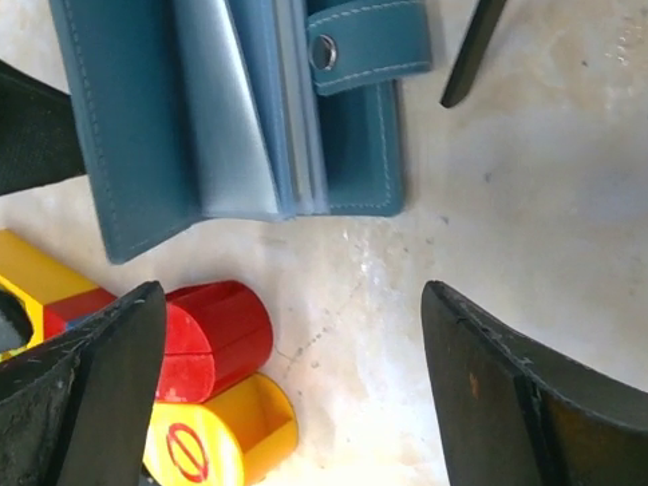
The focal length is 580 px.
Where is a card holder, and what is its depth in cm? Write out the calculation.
Pixel: (232, 89)
Opposite edges: (68, 76), (424, 14)
Apparent size = √((424 − 68)² + (76 − 14)²) = 361 px
Real size ≈ 9.8 cm
Depth = focal length × real size ÷ apparent size = 580 × 9.8 ÷ 361 = 15.7 cm
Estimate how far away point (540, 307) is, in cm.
16.1
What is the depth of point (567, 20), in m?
0.144
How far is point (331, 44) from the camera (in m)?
0.156
